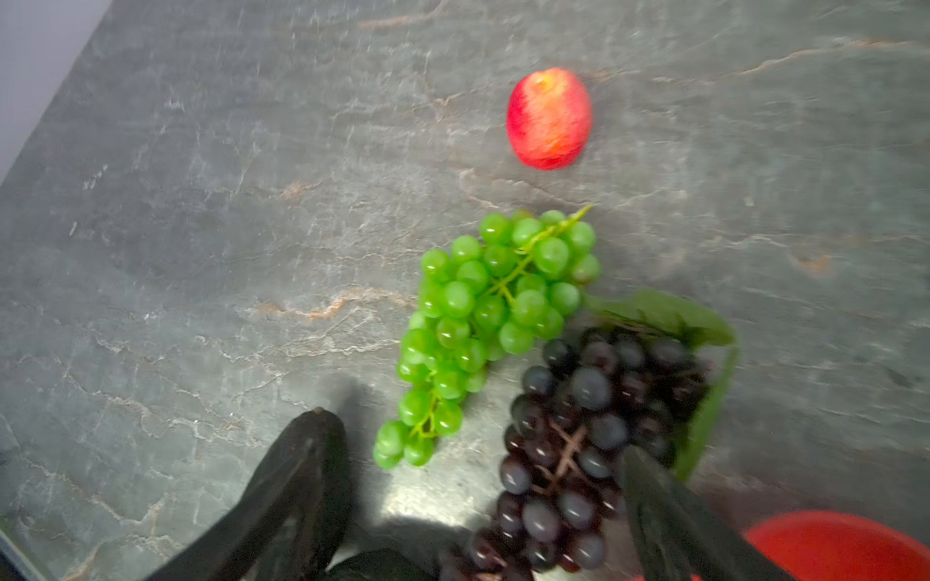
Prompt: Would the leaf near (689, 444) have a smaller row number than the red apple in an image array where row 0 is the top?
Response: no

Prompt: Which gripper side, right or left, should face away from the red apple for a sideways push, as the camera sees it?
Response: left

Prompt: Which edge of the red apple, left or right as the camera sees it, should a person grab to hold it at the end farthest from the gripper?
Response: right

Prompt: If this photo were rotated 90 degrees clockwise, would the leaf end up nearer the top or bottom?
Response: bottom

